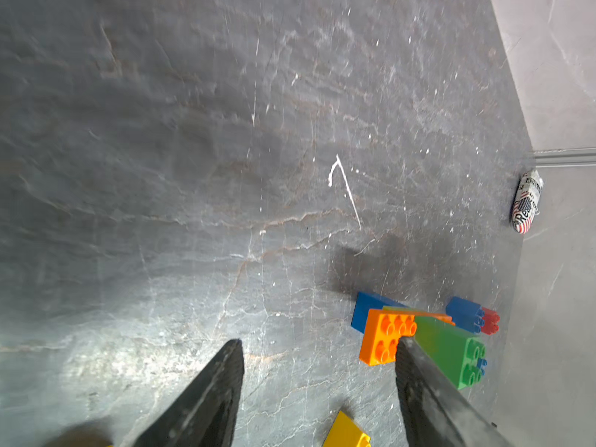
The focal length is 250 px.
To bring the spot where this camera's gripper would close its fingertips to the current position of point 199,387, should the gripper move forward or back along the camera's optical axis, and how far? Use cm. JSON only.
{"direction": "back", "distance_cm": 2.4}

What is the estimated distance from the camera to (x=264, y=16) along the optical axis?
0.15m

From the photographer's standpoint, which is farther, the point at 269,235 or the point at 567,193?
the point at 567,193

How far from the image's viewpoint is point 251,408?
180 millimetres

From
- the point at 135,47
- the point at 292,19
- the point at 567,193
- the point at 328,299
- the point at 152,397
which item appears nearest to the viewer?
the point at 135,47

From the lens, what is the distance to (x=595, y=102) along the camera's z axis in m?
0.48

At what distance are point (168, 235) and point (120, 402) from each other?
7.9 cm

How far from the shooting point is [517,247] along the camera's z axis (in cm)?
61.9

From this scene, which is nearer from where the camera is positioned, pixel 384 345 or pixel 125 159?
pixel 125 159

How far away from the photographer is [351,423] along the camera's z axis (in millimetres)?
225

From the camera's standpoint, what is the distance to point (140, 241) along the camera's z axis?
13.1 cm

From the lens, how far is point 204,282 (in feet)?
0.49

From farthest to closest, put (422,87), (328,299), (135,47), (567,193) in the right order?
(567,193)
(422,87)
(328,299)
(135,47)

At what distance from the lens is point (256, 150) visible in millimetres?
160

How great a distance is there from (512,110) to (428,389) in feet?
2.12

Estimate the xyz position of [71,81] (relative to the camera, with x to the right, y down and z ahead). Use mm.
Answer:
(-94, -55, 110)

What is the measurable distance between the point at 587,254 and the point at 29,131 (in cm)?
99.4

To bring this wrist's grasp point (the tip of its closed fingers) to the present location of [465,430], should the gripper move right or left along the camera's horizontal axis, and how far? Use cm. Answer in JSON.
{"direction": "right", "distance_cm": 3.0}

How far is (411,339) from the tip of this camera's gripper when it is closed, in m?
0.04

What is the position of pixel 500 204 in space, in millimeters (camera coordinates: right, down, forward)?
(428, -38, 491)

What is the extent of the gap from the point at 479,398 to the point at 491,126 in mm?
548

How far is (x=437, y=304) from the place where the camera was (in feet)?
1.14

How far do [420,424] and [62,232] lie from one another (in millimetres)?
153

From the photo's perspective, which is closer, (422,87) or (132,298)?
(132,298)

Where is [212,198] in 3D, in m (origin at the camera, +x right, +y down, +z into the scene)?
(-0.048, -0.014, 0.148)

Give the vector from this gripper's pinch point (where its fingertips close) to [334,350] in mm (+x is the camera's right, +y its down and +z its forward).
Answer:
(25, 59, 128)

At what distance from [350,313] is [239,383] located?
155mm
